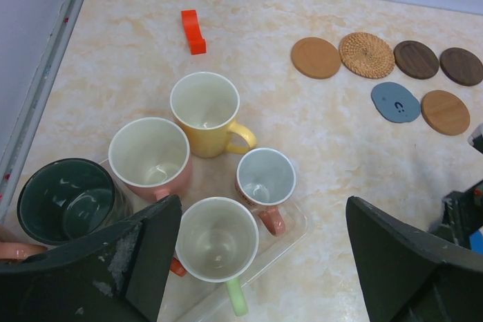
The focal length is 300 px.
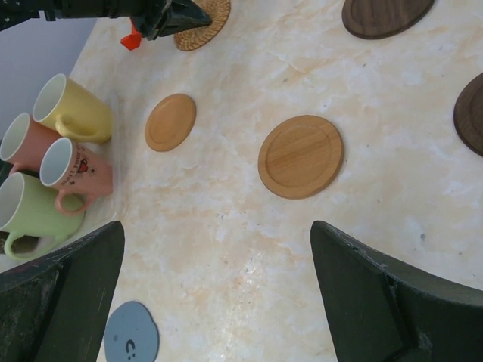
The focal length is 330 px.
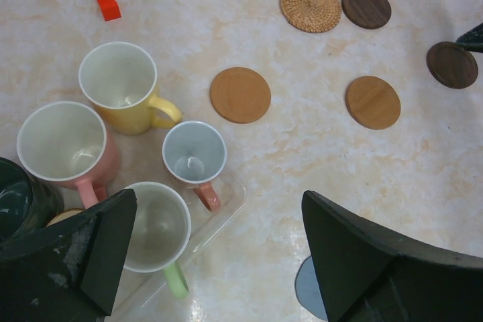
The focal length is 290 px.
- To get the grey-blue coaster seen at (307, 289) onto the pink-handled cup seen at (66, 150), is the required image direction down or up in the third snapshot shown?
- Up.
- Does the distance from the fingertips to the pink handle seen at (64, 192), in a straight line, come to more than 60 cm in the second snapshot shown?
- No.
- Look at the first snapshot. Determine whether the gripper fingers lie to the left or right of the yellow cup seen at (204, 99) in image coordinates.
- Right.
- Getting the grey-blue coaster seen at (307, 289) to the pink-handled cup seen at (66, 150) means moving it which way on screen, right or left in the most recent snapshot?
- Left.
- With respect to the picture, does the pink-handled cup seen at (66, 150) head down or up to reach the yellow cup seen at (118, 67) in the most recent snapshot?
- Up.
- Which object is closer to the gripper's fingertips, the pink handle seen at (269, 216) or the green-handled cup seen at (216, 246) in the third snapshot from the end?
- The pink handle.
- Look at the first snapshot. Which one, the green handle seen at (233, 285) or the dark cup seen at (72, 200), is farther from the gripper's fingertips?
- The dark cup.
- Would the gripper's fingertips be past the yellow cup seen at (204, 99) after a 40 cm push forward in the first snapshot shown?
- Yes.
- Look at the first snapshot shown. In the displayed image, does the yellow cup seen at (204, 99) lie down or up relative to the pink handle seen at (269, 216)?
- Up.
